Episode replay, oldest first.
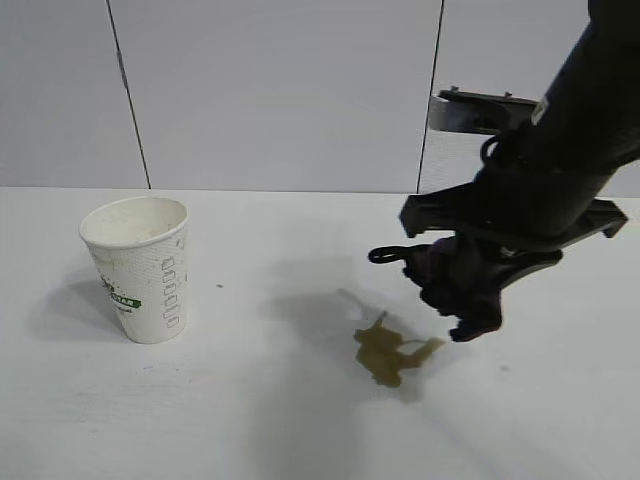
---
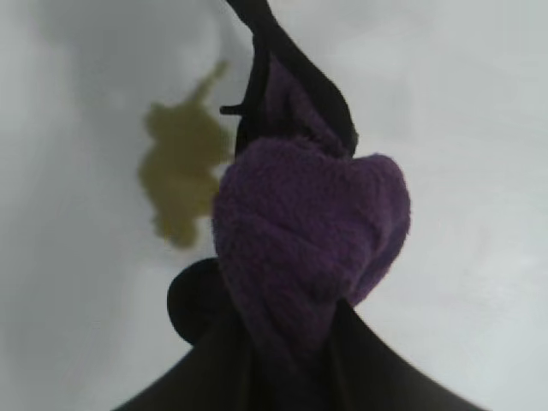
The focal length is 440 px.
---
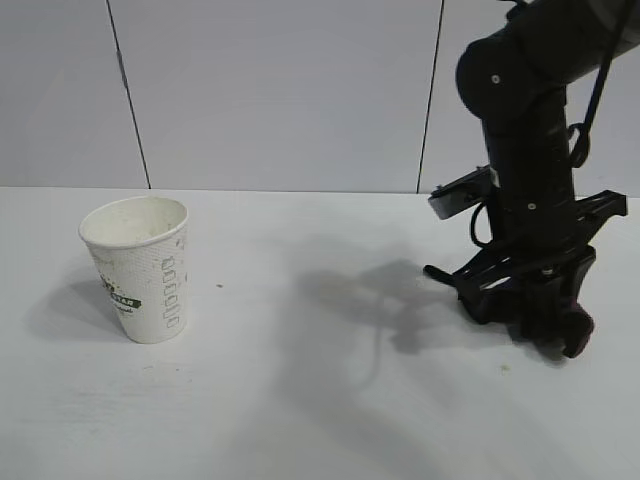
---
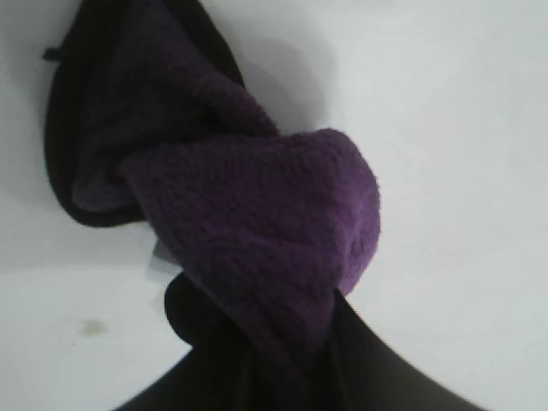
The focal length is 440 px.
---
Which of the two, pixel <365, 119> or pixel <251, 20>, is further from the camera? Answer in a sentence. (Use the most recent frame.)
Comparing pixel <365, 119> with pixel <251, 20>, the object at greater depth is pixel <365, 119>.
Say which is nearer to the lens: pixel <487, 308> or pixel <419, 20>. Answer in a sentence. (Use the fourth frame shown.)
From the camera's viewpoint, the closer of pixel <487, 308> and pixel <419, 20> is pixel <419, 20>.
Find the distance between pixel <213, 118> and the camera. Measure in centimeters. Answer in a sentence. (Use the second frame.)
The range from the camera to pixel <213, 118> is 20.6 cm.
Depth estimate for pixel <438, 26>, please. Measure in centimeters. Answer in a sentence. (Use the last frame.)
From where the picture was taken, pixel <438, 26> is about 14.8 cm away.
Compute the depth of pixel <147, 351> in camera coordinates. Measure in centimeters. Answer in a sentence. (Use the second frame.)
The camera sees pixel <147, 351> at a depth of 22.5 cm.
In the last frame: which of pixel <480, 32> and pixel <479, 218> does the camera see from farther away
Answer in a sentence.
Of the pair pixel <480, 32> and pixel <479, 218>, the one farther out is pixel <479, 218>.
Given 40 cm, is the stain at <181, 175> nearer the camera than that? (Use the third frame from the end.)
yes
